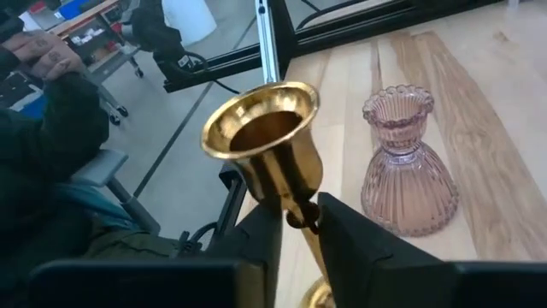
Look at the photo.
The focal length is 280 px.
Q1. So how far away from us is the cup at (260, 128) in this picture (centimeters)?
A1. 8.5 cm or so.

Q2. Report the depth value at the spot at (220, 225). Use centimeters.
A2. Estimated at 27.1 cm.

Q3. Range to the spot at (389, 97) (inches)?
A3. About 6.8 in.

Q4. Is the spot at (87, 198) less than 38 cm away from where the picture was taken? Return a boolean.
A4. false

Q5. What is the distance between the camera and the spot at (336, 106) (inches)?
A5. I'd say 13.4 in.

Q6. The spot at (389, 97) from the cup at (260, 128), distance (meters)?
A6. Around 0.118 m, point to point.

